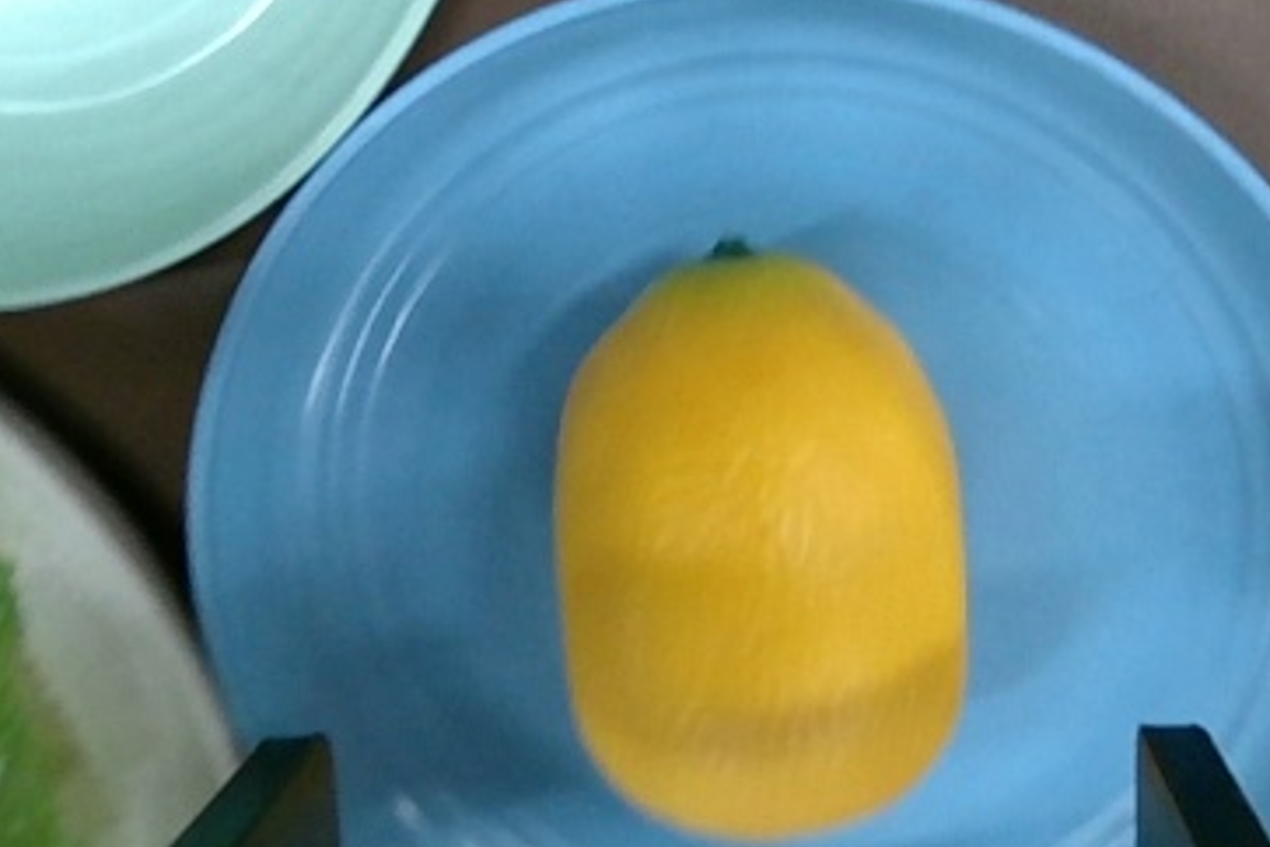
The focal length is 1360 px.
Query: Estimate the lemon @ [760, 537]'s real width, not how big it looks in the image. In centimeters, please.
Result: 5.6 cm
